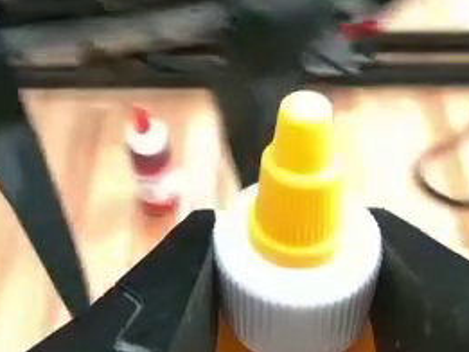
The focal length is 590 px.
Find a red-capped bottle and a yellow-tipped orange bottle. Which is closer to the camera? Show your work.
Red-capped bottle: at (146, 135), depth ≈ 45.9 cm
Yellow-tipped orange bottle: at (297, 234), depth ≈ 8.5 cm
Depths: 8.5 < 45.9
Closer to the camera: yellow-tipped orange bottle
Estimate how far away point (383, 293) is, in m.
0.09
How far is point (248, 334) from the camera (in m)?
0.09
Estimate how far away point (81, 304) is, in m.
0.15
